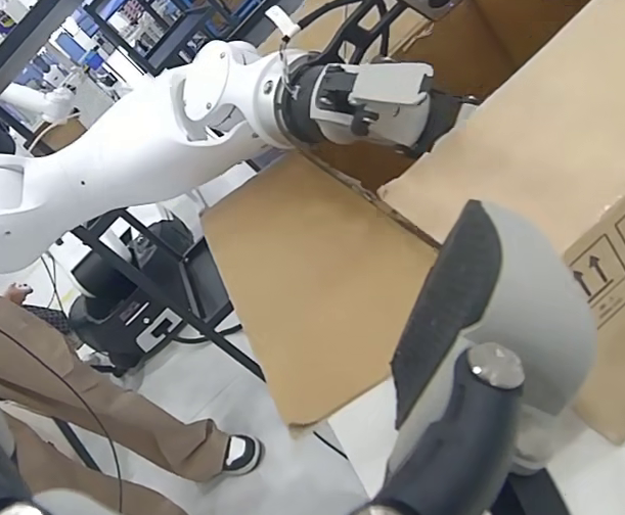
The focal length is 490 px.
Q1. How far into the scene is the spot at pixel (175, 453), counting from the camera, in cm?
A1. 120.7

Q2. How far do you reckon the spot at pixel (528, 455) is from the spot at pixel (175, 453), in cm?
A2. 125.7

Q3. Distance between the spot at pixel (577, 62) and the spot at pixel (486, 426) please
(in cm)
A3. 30.5

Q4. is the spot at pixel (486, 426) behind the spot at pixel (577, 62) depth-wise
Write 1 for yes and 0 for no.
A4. 0

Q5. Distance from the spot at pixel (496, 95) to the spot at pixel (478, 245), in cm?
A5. 27.9

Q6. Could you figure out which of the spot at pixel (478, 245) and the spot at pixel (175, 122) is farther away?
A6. spot at pixel (175, 122)

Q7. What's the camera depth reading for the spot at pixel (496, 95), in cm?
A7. 33.8

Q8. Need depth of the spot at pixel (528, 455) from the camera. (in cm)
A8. 8.7

